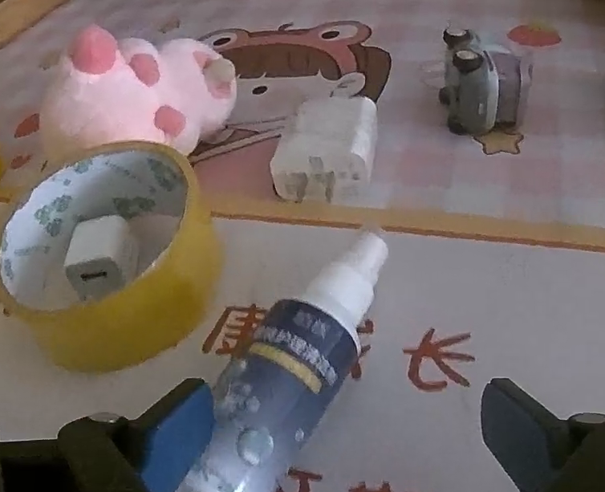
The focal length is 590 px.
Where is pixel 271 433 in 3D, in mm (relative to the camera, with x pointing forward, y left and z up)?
(165, 9, -53)

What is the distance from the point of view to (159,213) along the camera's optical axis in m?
0.27

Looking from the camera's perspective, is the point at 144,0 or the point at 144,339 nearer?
the point at 144,339

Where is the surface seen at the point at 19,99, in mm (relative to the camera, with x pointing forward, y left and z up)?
(449, 236, 120)

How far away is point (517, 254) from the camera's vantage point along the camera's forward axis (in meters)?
0.23

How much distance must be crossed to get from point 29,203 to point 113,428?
0.545 feet

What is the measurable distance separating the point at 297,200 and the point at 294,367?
12.0 cm

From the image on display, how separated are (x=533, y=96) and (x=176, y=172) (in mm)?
209

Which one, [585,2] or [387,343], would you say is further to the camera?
[585,2]

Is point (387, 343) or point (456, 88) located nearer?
point (387, 343)

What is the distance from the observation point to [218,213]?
0.29 m

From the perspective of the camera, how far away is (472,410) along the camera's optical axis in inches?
7.38

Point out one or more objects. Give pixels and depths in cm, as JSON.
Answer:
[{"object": "spray bottle", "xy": [278, 363], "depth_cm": 17.6}, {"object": "grey toy", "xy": [478, 91], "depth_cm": 27.6}]

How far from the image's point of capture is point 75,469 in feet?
0.25

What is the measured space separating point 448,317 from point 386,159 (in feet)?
0.35

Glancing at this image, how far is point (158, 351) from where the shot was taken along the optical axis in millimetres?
227

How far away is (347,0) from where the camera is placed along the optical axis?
473mm

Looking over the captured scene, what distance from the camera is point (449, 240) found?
0.810 ft
